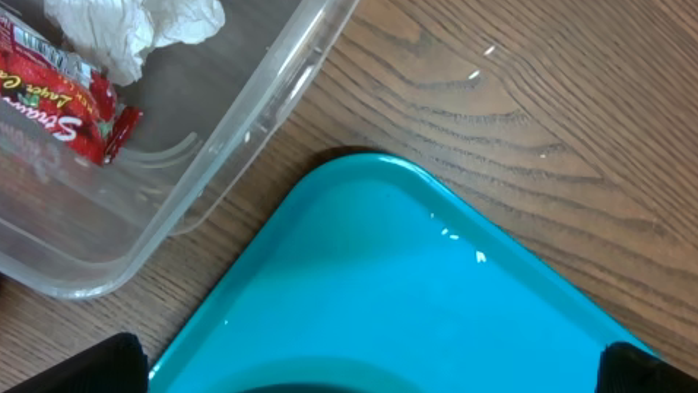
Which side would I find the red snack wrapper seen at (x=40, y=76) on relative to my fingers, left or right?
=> Left.
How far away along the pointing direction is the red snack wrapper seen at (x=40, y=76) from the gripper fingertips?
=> 12.1 cm.
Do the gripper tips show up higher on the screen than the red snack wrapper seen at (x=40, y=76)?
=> No.
